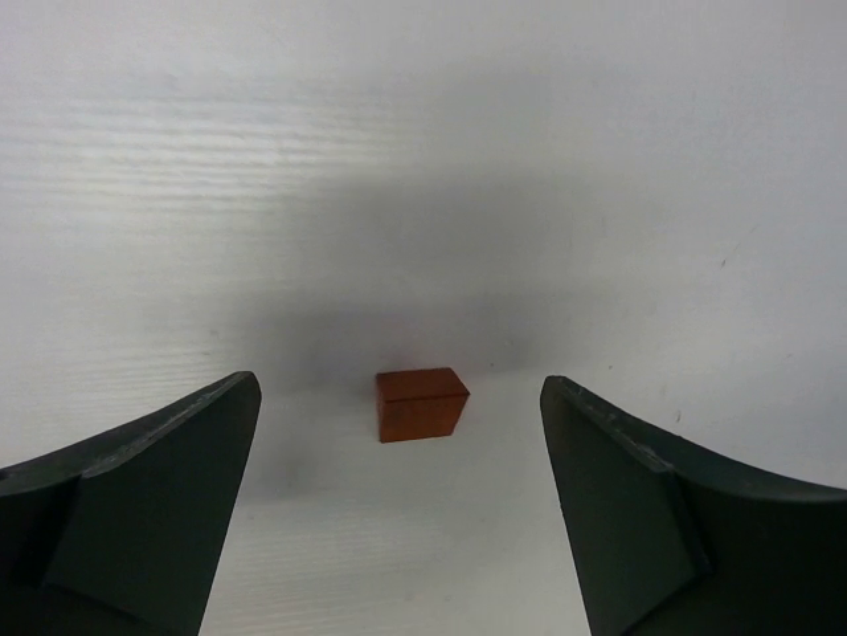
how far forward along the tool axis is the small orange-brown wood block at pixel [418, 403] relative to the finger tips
The small orange-brown wood block at pixel [418, 403] is 0.012 m ahead.
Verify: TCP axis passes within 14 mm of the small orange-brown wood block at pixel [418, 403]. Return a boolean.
False
